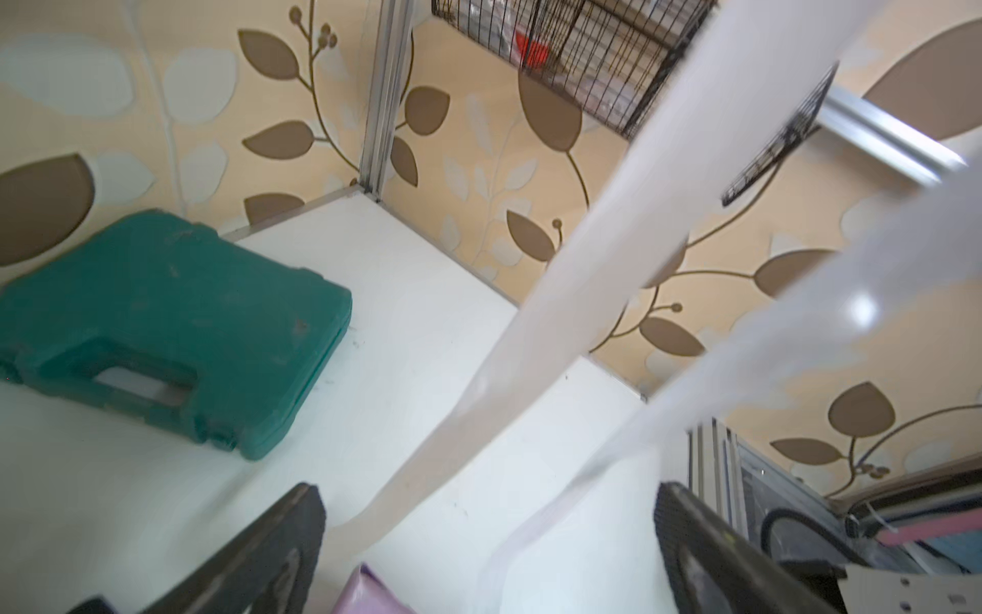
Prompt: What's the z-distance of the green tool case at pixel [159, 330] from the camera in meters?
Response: I'd say 0.305 metres.

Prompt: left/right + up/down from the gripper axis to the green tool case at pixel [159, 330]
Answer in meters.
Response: Move 0.295 metres to the left and 0.067 metres down.

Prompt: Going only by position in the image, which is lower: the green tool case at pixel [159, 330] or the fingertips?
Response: The fingertips are lower in the image.

